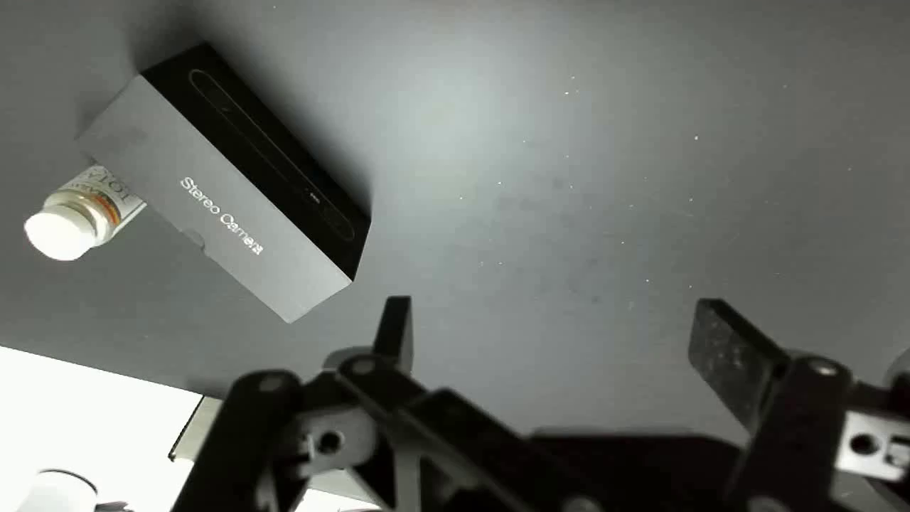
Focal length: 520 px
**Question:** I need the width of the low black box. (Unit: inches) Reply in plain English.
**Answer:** Side to side, the width of the low black box is about 4.8 inches.

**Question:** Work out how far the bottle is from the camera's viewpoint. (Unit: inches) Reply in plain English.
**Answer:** The scene depth at the bottle is 15.9 inches.

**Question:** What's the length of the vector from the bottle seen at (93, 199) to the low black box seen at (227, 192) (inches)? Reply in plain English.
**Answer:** The Euclidean distance from the bottle to the low black box measures 4.7 inches.

